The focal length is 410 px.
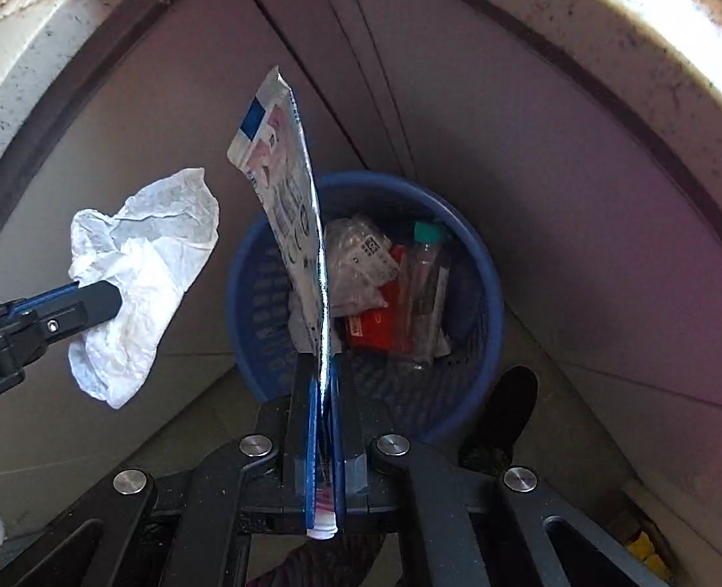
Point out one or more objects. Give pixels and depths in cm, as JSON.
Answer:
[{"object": "red packet", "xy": [374, 329], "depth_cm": 46.9}, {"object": "basket", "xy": [490, 310], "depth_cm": 29.6}, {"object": "small tube", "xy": [423, 270], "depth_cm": 43.6}]

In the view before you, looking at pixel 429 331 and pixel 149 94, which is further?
pixel 429 331

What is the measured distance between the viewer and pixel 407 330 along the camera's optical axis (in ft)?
1.505

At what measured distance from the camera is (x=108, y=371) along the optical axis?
171 mm

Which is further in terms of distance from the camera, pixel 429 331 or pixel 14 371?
pixel 429 331

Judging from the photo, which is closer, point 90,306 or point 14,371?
point 14,371

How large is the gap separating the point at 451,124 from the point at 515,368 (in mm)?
564

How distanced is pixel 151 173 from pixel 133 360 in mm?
195

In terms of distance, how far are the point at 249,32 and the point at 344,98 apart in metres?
0.159

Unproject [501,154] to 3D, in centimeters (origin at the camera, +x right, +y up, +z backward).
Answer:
(10.1, 9.5, -26.3)

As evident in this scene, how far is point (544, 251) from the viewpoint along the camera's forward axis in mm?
336

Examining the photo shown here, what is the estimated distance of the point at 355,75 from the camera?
1.213 ft

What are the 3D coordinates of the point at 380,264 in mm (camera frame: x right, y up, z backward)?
(21, 31, -440)

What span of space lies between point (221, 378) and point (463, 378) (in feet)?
2.243

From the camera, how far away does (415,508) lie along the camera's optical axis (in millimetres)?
61

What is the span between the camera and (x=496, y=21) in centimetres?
14.3

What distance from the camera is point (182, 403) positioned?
847 mm

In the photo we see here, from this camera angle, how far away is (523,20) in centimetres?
9.8
